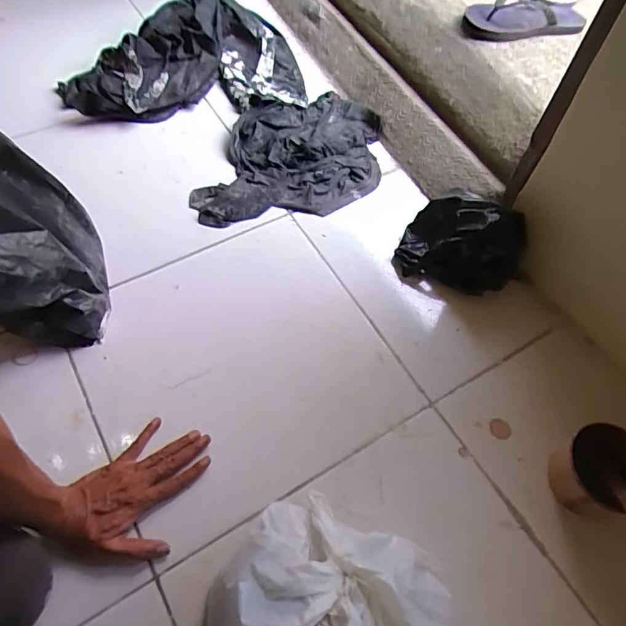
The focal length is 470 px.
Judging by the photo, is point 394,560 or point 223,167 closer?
point 394,560

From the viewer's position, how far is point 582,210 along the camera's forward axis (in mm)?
672

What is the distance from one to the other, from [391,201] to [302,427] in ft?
1.553

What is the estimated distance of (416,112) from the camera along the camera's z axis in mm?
861

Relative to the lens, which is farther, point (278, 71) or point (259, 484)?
point (278, 71)

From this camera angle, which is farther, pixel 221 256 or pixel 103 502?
pixel 221 256

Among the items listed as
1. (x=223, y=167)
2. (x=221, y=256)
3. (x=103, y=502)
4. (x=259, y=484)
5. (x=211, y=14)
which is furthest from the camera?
(x=211, y=14)

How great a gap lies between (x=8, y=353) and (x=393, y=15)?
978mm

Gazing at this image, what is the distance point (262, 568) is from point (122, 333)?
15.81 inches

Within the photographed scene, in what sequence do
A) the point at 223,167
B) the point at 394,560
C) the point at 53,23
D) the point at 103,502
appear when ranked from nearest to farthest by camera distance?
1. the point at 394,560
2. the point at 103,502
3. the point at 223,167
4. the point at 53,23

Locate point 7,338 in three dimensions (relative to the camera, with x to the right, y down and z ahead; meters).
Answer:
(-0.416, 0.035, 0.653)

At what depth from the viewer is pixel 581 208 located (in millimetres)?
672

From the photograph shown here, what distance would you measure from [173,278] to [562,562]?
65.5 centimetres

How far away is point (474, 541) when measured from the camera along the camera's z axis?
57.1cm

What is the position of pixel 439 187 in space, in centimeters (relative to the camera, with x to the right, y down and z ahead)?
(23.0, -22.6, 84.4)

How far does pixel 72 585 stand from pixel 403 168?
0.784 m

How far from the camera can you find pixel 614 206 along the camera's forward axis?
2.108ft

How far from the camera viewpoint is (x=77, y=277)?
627 millimetres

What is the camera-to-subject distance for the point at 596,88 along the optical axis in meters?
0.558

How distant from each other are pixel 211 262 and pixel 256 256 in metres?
0.072

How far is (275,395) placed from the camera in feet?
2.159

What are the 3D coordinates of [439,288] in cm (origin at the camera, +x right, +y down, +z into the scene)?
(20.4, -4.0, 75.2)

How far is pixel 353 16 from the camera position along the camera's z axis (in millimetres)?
989
